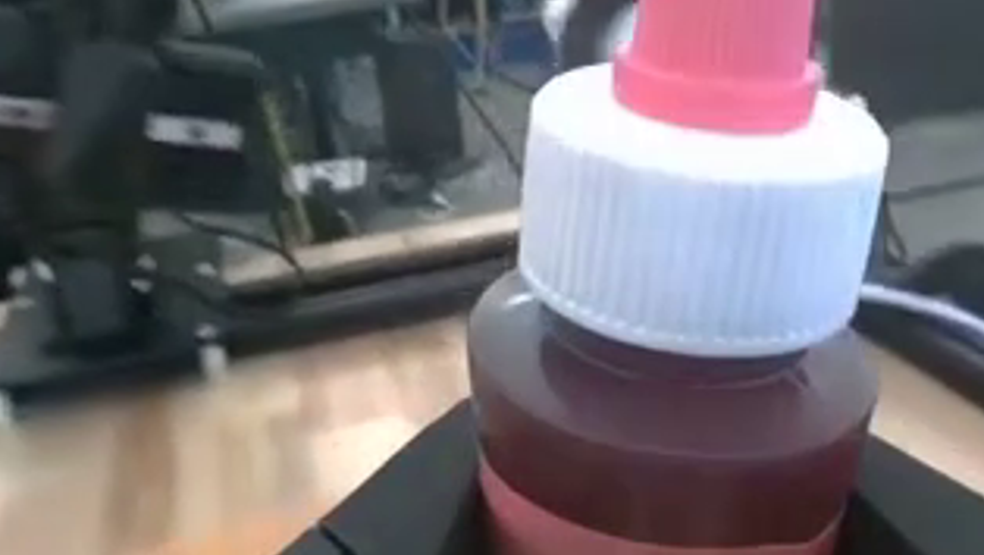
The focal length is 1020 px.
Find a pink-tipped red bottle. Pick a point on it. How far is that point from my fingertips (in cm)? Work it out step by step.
Where the fingertips would meet: pixel (633, 431), depth ≈ 10.9 cm
Pink-tipped red bottle: pixel (669, 359), depth ≈ 7.4 cm
Forward = object depth - fingertip depth = 7.4 - 10.9 = -3.5 cm
Right of the fingertips ≈ -0.1 cm
Down from the fingertips ≈ -1.1 cm
Distance = sqrt(forward^2 + right^2 + down^2) = sqrt((-3.5)^2 + (-0.1)^2 + (-1.1)^2) = 3.7 cm
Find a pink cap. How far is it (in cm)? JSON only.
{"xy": [716, 70], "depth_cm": 6.9}
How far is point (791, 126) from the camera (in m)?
0.071
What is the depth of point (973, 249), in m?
0.493
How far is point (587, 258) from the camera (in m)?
0.072
